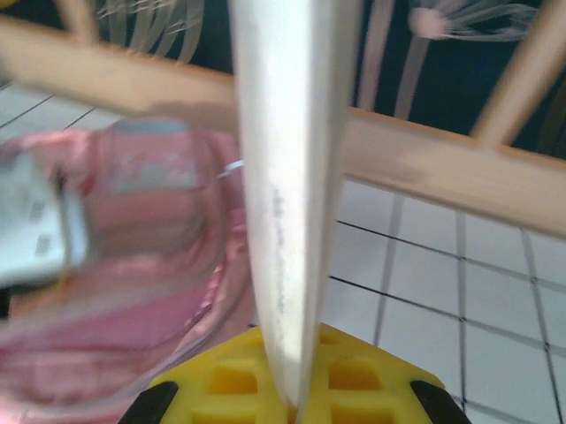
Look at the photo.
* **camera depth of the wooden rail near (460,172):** 552 millimetres
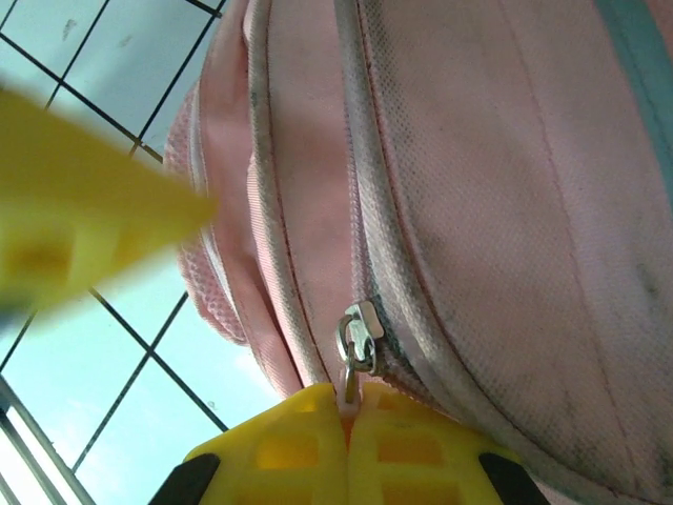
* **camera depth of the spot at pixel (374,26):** 81 millimetres
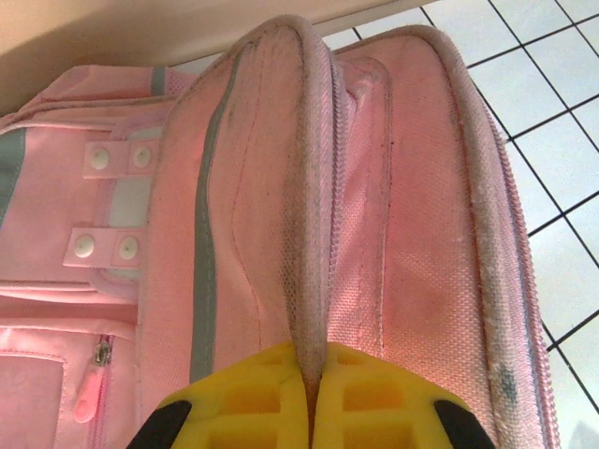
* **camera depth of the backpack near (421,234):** 107 millimetres
